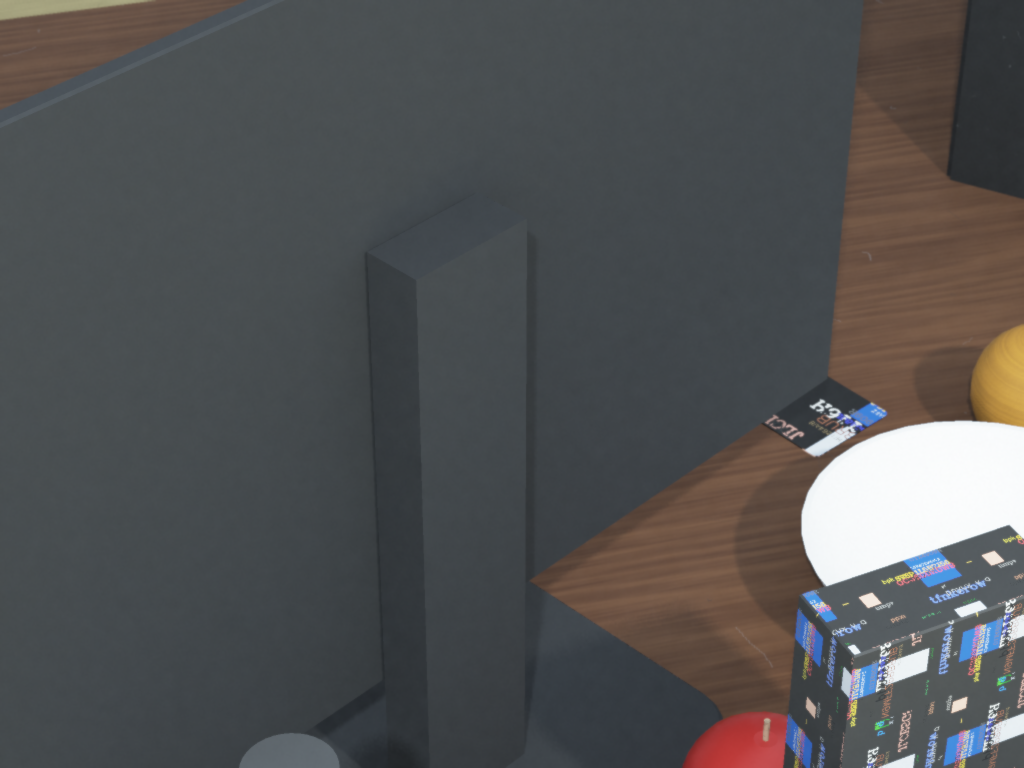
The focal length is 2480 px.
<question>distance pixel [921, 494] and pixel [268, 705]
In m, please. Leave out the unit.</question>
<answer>0.373</answer>
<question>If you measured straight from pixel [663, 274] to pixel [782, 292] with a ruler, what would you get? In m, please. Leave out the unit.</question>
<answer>0.095</answer>
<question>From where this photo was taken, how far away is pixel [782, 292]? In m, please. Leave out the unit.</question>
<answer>1.097</answer>
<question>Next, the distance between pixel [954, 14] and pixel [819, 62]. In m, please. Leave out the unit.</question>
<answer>0.589</answer>
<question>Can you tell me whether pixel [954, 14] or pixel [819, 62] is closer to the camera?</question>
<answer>pixel [819, 62]</answer>
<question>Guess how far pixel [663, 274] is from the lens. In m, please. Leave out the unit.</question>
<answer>1.020</answer>
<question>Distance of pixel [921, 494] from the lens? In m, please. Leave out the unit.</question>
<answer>1.176</answer>
